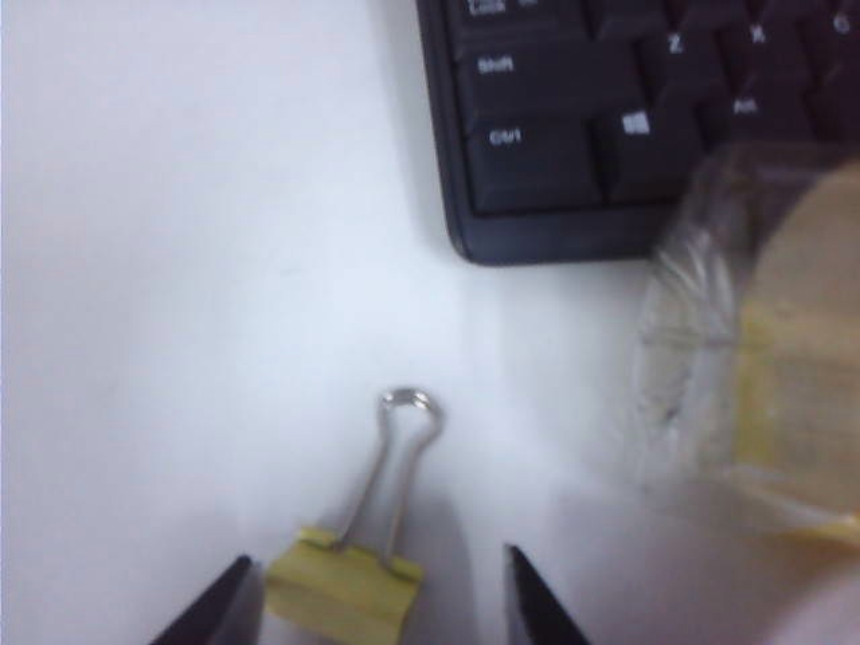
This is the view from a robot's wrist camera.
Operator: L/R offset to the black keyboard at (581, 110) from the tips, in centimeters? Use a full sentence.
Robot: To line the gripper up with the black keyboard at (581, 110), it needs to move 3.9 centimeters to the right.
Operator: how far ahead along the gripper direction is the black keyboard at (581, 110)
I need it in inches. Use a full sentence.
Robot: Along the gripper's pointing direction, the black keyboard at (581, 110) lies ahead of the fingertips by 3.0 inches.
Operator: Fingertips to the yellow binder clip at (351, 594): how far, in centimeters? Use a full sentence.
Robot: The gap between the jaw tips and the yellow binder clip at (351, 594) is about 2.3 centimeters.
